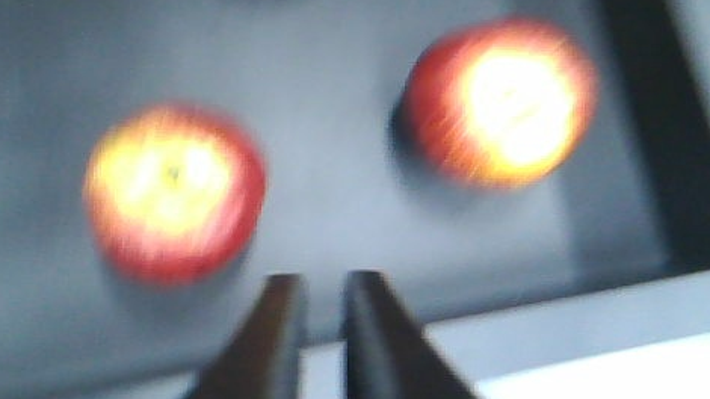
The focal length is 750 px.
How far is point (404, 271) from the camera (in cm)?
34.9
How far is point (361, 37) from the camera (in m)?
0.37
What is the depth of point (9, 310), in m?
0.34
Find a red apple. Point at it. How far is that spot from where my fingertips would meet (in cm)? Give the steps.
Where the fingertips would meet: at (325, 332), depth ≈ 12.0 cm
Red apple: at (177, 176), depth ≈ 27.4 cm
Ahead = object depth − fingertip depth = 27.4 − 12.0 = 15.4 cm
Right of the fingertips ≈ -5.4 cm
Down from the fingertips ≈ -1.9 cm
Total distance = √(ahead² + right² + down²) = √(15.4² + (-5.4)² + (-1.9)²) = 16.4 cm
